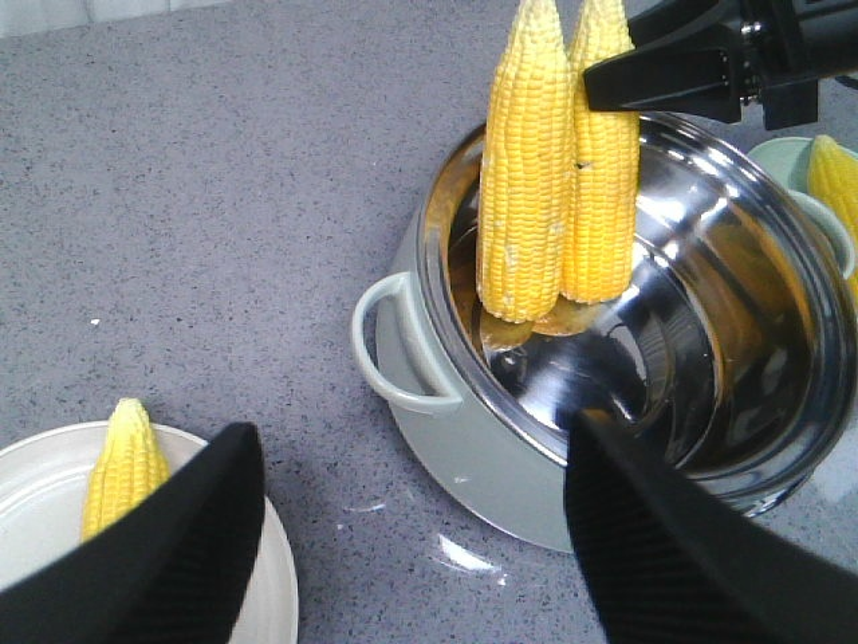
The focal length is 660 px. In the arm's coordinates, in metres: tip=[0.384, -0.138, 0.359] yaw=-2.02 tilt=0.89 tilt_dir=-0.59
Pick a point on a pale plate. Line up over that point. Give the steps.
Pale plate: pixel (46, 468)
Where the gripper would land: (310, 591)
Gap right in the image ≈ -0.144 m
Gap up in the image ≈ 0.055 m
Image right, in the arm's axes = (cos(yaw), sin(yaw)) = (cos(-2.02), sin(-2.02)) = (-0.434, -0.901)
Image up, in the arm's axes = (-sin(yaw), cos(yaw)) = (0.901, -0.434)
Move = gap right × image right + gap up × image up = -0.144 × (-0.434, -0.901) + 0.055 × (0.901, -0.434) = (0.112, 0.106) m
New position = tip + move = (0.384, -0.138) + (0.112, 0.106) = (0.496, -0.032) m
Distance to move = √(0.112² + 0.106²) = 0.154 m
Lined up before the move (within 0.02 m)? 0.154 ≥ 0.02, so no
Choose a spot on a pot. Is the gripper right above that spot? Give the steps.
Pot: pixel (725, 345)
Where the gripper would land: (310, 591)
Gap right in the image ≈ 0.234 m
Gap up in the image ≈ 0.135 m
Image right, in the arm's axes = (cos(yaw), sin(yaw)) = (cos(-2.02), sin(-2.02)) = (-0.434, -0.901)
Image up, in the arm's axes = (-sin(yaw), cos(yaw)) = (0.901, -0.434)
Move = gap right × image right + gap up × image up = 0.234 × (-0.434, -0.901) + 0.135 × (0.901, -0.434) = (0.020, -0.269) m
New position = tip + move = (0.384, -0.138) + (0.020, -0.269) = (0.404, -0.407) m
Distance to move = √(0.020² + (-0.269)²) = 0.270 m
Lined up (within 0.02 m)? 0.270 ≥ 0.02, so no
